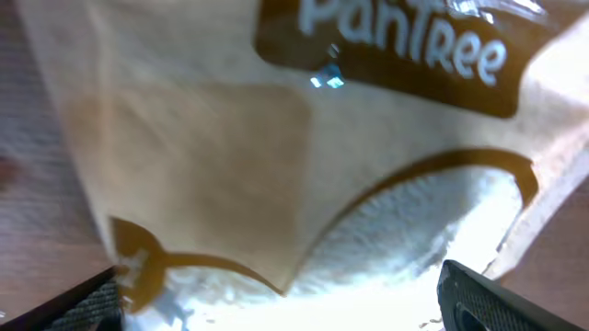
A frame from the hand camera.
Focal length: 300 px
Q: the depth at the cream-and-brown pouch @ (231, 156)? Give it in inches. Use a full sentence. It may not be in the frame, in which case answer 'None'.
A: The range from the camera to the cream-and-brown pouch @ (231, 156) is 3.5 in.
